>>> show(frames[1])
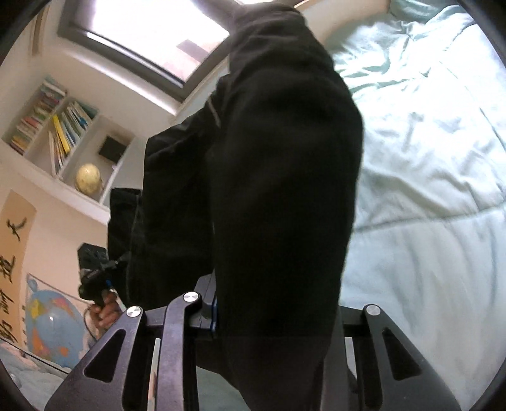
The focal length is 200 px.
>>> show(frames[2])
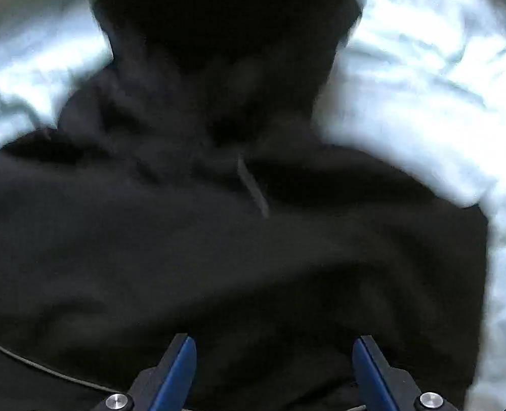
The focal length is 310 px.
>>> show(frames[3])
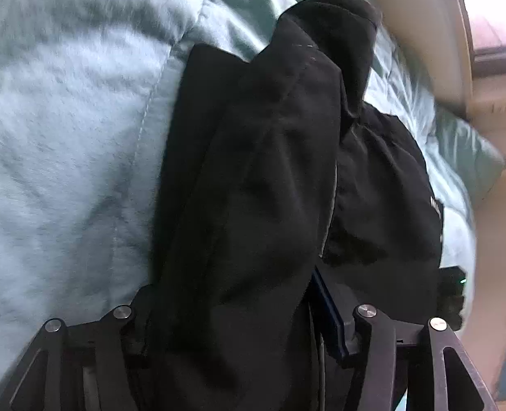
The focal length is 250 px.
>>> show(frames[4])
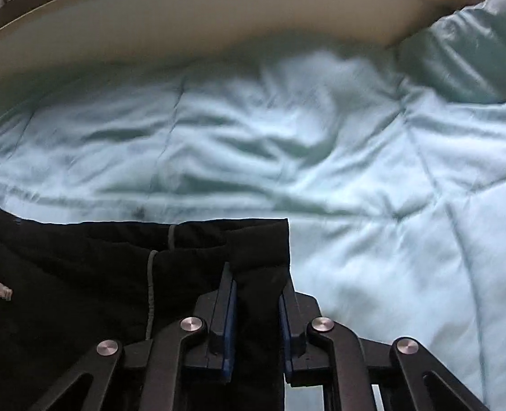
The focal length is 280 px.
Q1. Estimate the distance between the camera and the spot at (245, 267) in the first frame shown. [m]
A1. 0.066

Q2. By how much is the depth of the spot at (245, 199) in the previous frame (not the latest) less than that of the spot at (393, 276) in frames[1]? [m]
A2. 0.087

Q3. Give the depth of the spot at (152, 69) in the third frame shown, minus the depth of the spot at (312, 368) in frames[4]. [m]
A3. 0.033

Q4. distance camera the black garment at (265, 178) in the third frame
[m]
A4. 0.080

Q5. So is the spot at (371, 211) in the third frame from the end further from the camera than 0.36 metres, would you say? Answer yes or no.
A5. no

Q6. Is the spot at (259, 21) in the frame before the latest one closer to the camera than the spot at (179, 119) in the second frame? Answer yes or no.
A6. yes

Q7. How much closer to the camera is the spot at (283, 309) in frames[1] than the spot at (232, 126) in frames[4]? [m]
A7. 0.297

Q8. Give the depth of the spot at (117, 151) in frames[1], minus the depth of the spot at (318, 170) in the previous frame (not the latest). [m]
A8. 1.139

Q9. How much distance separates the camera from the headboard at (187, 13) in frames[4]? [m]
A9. 0.403

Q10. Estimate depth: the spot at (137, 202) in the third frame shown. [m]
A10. 0.100

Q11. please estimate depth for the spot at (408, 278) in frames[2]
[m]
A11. 0.158

